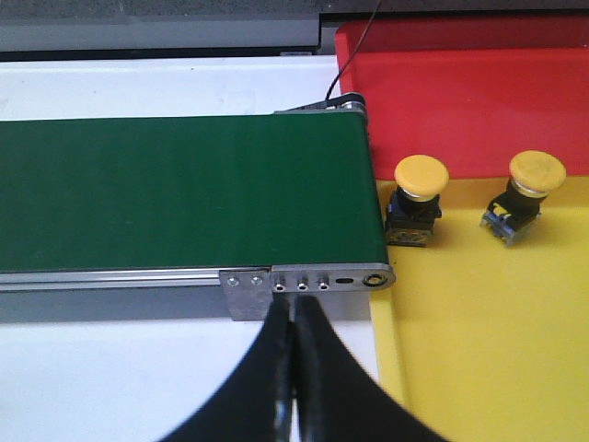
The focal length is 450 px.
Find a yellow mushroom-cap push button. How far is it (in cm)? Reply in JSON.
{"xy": [421, 177], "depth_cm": 32.4}
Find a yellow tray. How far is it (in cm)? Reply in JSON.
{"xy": [481, 321], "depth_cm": 33.5}
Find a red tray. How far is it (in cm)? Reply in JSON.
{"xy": [467, 91], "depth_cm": 50.6}
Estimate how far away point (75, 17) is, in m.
0.512
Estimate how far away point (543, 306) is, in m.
0.341
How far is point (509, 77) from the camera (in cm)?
51.8
